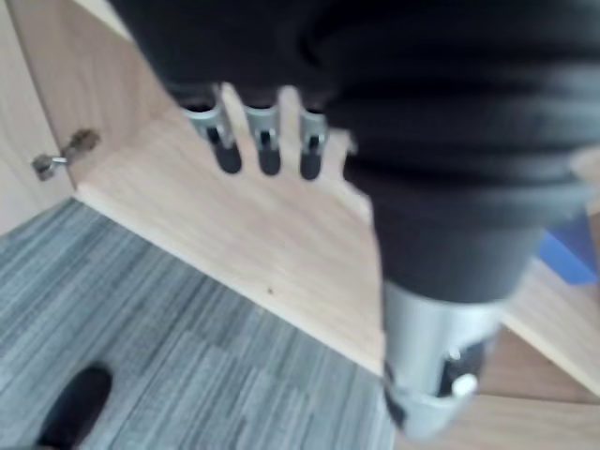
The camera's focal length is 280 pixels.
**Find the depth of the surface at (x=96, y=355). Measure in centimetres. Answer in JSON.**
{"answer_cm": 49.0}

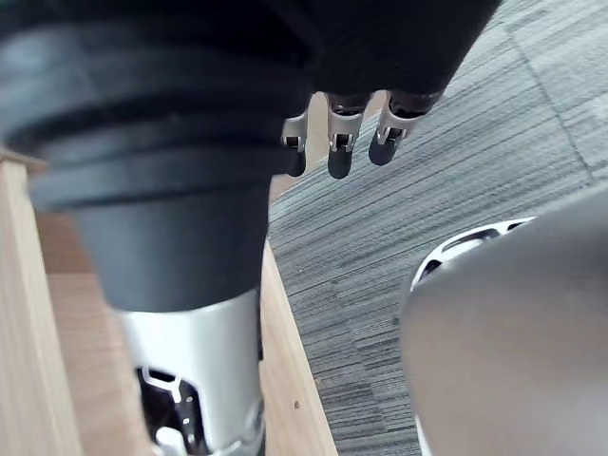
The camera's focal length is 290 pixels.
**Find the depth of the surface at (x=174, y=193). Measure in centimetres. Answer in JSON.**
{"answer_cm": 4.5}

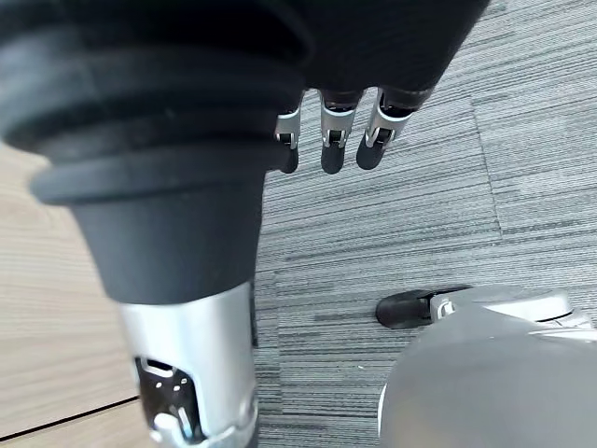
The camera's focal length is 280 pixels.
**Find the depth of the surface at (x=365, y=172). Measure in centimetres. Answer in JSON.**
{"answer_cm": 66.2}

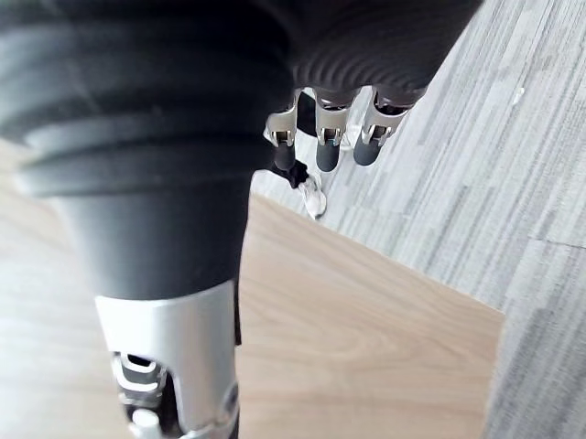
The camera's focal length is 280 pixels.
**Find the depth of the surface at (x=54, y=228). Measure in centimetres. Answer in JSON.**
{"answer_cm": 24.2}

